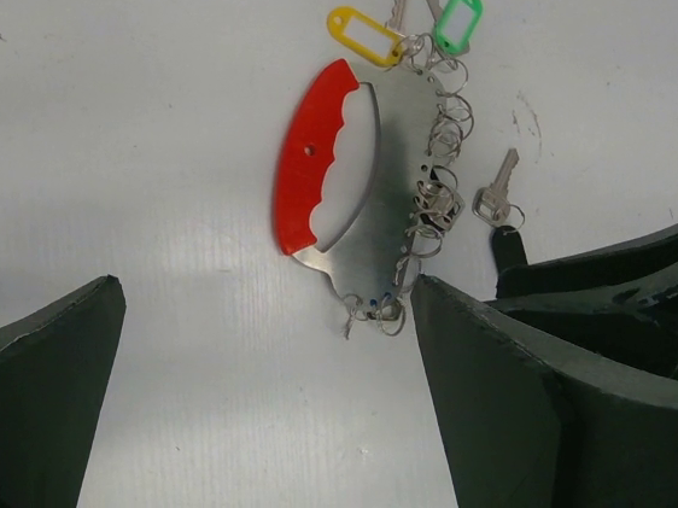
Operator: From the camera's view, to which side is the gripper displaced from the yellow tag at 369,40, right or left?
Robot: left
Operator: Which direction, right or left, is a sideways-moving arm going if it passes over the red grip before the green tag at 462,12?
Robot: right
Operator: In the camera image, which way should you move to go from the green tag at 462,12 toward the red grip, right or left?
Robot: left
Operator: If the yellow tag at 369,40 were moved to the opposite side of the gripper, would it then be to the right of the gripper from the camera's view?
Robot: no
